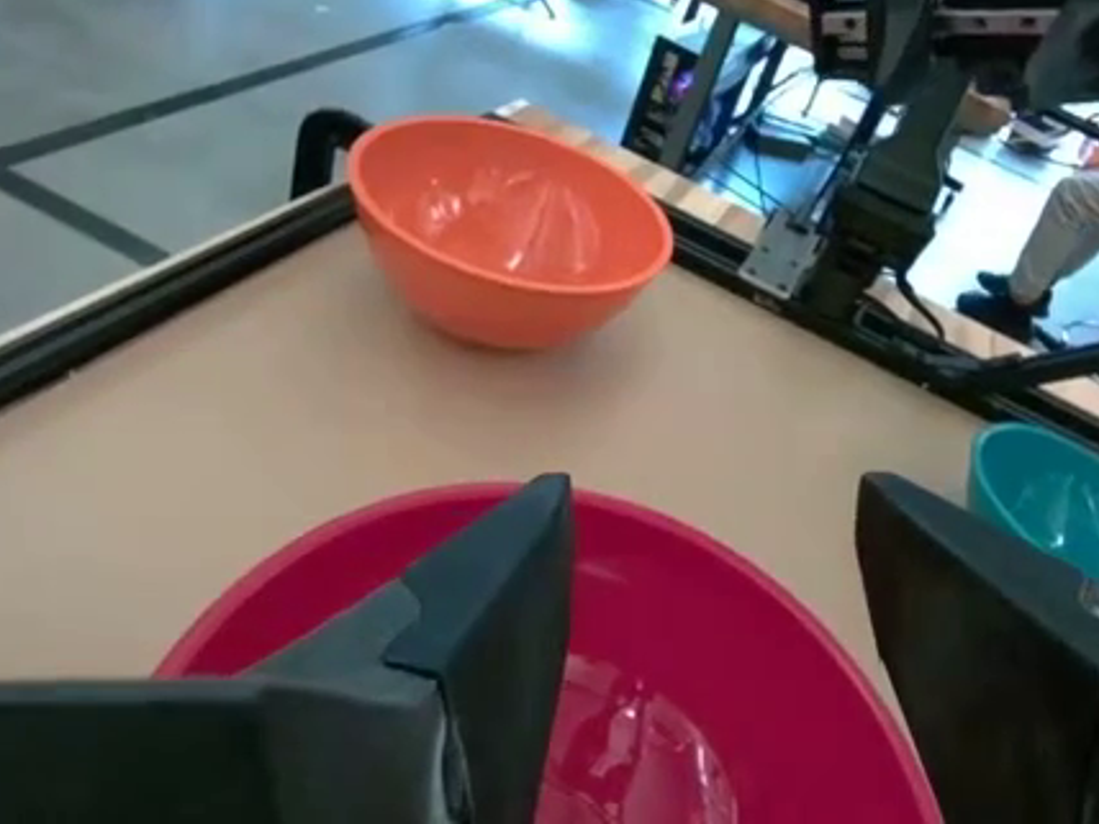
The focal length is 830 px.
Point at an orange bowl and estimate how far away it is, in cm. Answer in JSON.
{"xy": [519, 237], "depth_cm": 66.1}
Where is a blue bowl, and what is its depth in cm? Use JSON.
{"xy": [1046, 489], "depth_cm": 62.9}
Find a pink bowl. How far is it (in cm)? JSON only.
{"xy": [725, 722], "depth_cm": 35.7}
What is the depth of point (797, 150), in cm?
319.0
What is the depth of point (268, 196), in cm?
223.9
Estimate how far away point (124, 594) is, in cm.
37.3
